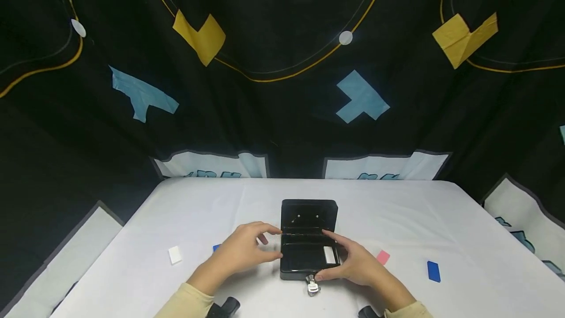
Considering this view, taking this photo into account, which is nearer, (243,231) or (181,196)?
(243,231)

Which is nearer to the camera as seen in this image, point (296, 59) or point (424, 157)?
point (296, 59)

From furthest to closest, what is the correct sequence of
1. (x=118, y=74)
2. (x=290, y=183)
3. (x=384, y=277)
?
(x=290, y=183), (x=118, y=74), (x=384, y=277)

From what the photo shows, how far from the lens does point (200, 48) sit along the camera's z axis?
49.7 cm

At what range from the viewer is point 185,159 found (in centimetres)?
67.3

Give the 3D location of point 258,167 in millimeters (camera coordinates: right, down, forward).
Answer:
(-99, 34, 710)

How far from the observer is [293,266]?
0.460m

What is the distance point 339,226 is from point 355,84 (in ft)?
1.318

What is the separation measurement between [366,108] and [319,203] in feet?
0.963

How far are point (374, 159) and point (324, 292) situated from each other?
1.437ft

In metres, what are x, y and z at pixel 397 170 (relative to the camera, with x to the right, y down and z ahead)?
(0.366, 0.045, 0.718)

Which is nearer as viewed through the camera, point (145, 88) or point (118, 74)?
point (118, 74)

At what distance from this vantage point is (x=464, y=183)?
682 millimetres

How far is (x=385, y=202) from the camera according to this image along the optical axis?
639mm

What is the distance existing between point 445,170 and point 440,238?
0.284 m

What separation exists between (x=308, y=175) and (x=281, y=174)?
90mm

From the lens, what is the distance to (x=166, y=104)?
0.536 meters

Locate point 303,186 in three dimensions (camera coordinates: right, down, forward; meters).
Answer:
(0.048, 0.104, 0.704)

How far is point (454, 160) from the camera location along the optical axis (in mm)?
678

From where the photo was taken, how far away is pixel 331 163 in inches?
27.30

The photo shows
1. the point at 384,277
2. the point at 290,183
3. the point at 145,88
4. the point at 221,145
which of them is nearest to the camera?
the point at 384,277

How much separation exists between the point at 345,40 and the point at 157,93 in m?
0.450

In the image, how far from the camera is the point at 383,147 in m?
0.643
